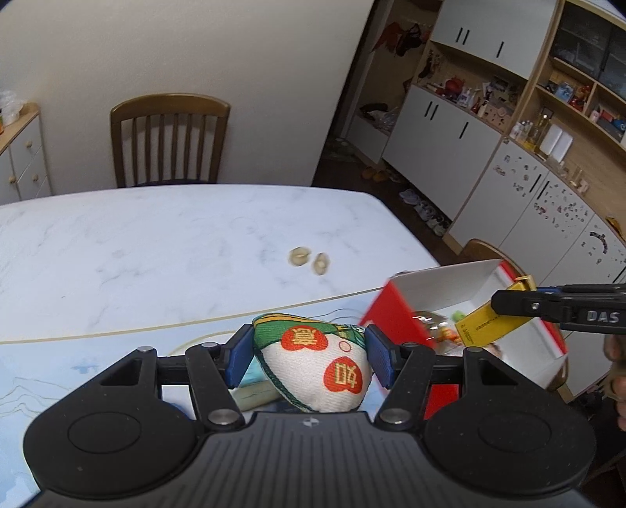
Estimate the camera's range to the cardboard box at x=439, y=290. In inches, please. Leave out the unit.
15.8

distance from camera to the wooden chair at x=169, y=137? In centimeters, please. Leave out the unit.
97.0

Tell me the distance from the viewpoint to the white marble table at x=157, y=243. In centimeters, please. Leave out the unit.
39.8

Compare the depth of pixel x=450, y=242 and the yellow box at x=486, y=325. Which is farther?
pixel x=450, y=242

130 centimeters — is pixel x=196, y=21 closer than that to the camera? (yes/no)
Yes

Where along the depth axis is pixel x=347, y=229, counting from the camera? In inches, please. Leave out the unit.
21.8

